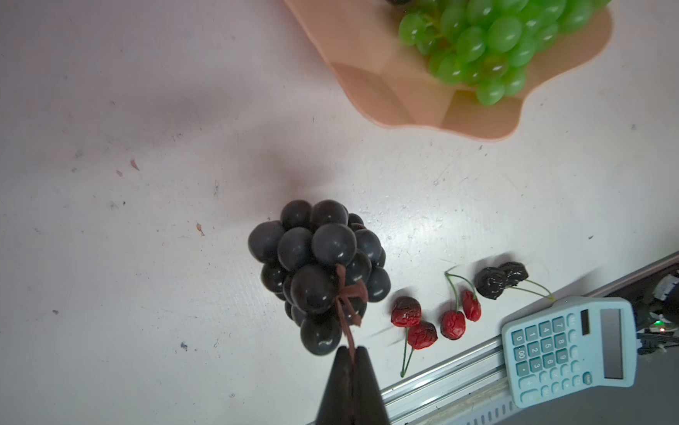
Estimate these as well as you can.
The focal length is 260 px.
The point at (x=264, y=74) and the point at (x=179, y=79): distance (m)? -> The Euclidean distance from the point at (x=264, y=74) to the point at (x=179, y=79) measures 0.061 m.
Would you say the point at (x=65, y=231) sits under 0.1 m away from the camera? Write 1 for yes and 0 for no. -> 0
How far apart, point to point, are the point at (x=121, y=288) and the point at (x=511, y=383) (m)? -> The vector from the point at (x=121, y=288) to the point at (x=511, y=383) has a length of 0.433 m.
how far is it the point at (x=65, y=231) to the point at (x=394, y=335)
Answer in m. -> The point at (x=65, y=231) and the point at (x=394, y=335) are 0.304 m apart.
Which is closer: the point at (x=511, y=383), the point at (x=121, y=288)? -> From the camera's viewpoint, the closer of the point at (x=511, y=383) and the point at (x=121, y=288) is the point at (x=121, y=288).
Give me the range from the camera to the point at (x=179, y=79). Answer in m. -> Measured from the camera, the point at (x=179, y=79) is 0.197 m away.
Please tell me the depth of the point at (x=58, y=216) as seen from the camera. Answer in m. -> From where the picture was taken, the point at (x=58, y=216) is about 0.203 m away.
